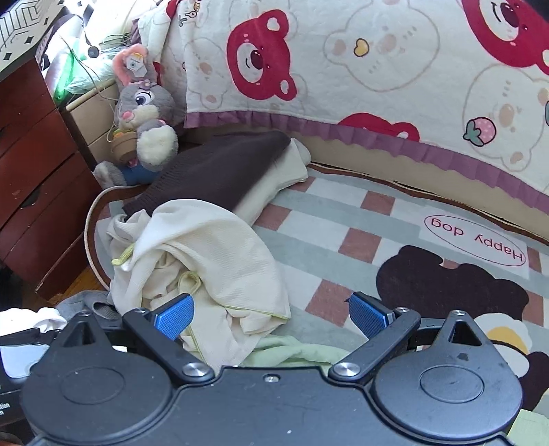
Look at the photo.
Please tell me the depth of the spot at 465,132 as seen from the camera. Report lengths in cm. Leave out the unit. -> 37
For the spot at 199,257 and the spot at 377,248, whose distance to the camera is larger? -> spot at 377,248
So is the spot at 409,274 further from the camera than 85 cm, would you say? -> No
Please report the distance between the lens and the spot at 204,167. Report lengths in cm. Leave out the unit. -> 48
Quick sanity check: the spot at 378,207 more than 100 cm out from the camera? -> No
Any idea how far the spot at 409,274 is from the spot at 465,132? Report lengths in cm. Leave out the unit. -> 31
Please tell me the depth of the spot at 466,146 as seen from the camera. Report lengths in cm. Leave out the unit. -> 39
